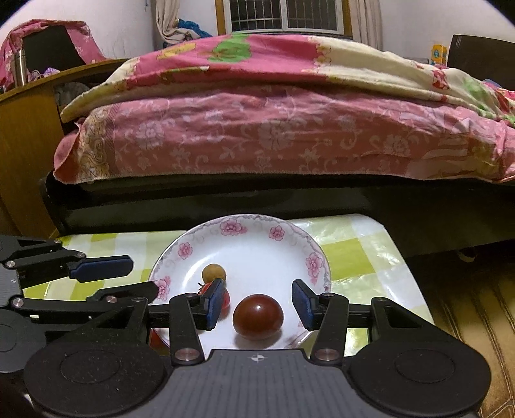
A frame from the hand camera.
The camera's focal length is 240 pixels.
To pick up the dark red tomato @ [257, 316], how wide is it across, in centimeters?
4.2 centimeters.
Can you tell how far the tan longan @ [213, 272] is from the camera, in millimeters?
233 millimeters.
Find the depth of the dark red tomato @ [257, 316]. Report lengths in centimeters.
17.7 centimeters.
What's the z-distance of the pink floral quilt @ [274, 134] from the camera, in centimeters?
26.4 centimeters.
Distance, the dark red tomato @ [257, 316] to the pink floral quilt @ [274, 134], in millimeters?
199 millimeters.
